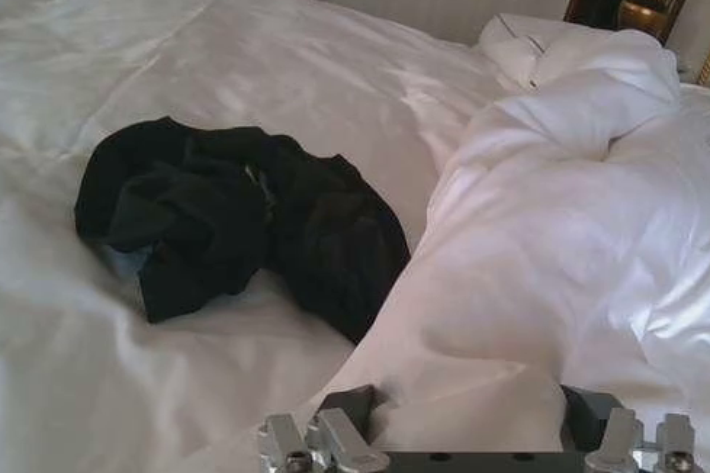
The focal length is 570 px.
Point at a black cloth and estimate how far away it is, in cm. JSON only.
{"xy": [222, 203], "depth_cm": 41.7}
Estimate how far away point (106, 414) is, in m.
0.304
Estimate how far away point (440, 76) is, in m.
1.114
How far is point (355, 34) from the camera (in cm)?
126.4
